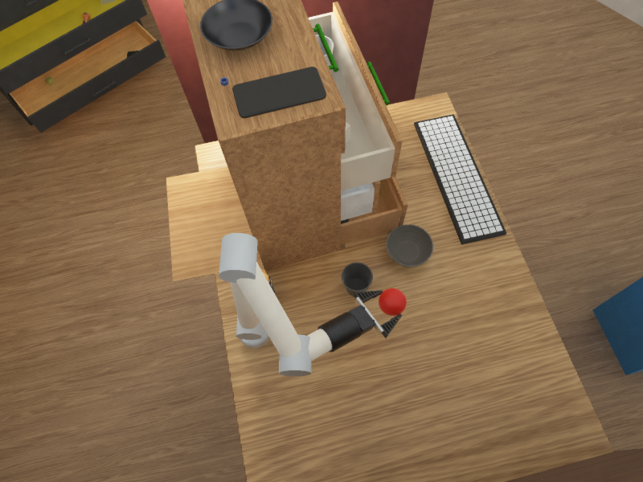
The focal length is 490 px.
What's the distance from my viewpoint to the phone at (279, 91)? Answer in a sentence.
It's roughly 2.8 ft from the lens.

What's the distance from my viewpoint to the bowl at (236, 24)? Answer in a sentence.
It's roughly 3.1 ft from the lens.

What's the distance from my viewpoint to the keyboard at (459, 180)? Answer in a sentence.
It's roughly 4.7 ft from the lens.

